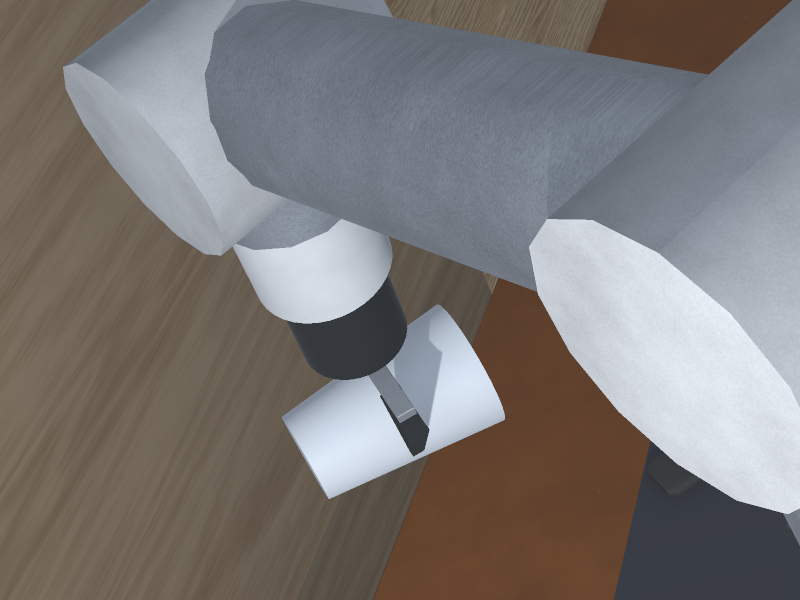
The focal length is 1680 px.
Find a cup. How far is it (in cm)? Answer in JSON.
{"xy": [363, 425], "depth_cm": 94.6}
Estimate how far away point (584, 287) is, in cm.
48.6
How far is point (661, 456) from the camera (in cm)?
109.5
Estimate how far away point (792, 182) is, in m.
0.443
